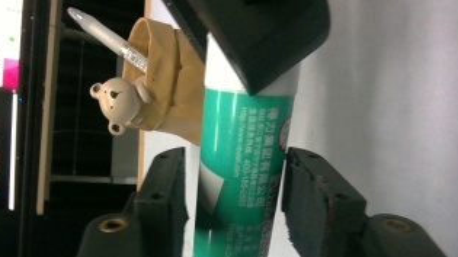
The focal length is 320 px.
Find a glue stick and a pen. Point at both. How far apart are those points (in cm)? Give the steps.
Glue stick: at (246, 121), depth ≈ 7.5 cm
Pen: at (117, 44), depth ≈ 23.6 cm
Difference across the image ≈ 11.0 cm
Depth difference = 23.6 − 7.5 = 16.1 cm
Distance = √(difference across the image² + depth difference²) = √(11.0² + 16.1²) = 19.5 cm
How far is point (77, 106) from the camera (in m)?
1.665
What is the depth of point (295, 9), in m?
0.064
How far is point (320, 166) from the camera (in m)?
0.087
